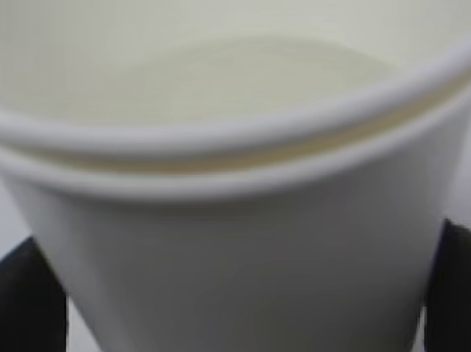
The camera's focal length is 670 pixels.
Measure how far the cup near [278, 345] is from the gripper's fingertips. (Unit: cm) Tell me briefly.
The gap from the gripper tips to the cup near [278, 345] is around 4 centimetres.
